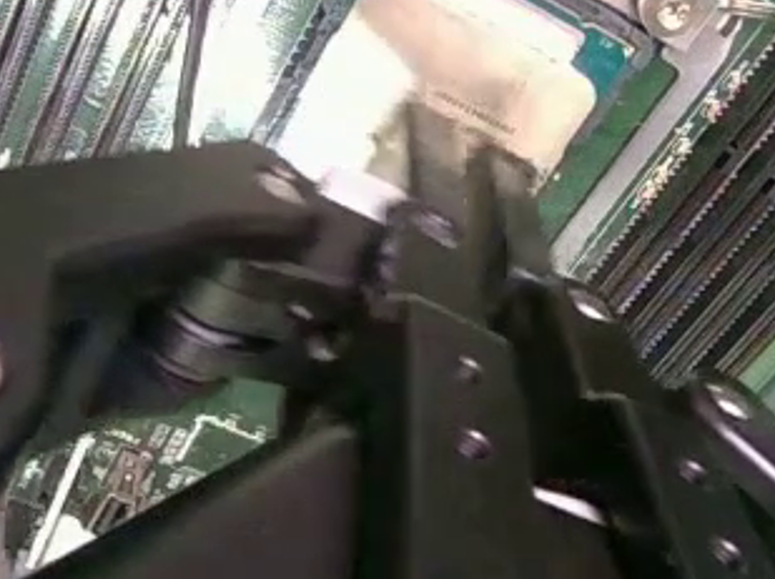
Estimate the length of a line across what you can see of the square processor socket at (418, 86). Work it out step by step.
True span ≈ 4.4 cm
Edges: (332, 38), (555, 164)
Span in pixels = sqrt((555 - 332)^2 + (164 - 38)^2) = 256 px
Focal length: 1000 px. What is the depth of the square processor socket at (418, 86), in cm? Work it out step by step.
Distance = focal length * true span / span in pixels = 1000 * 4.4 / 256 = 17.2 cm
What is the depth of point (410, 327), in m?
0.099
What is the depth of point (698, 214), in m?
0.184
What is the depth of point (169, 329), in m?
0.110
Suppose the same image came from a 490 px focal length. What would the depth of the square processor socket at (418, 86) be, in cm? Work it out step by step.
Distance = focal length * true span / span in pixels = 490 * 4.4 / 256 = 8.4 cm
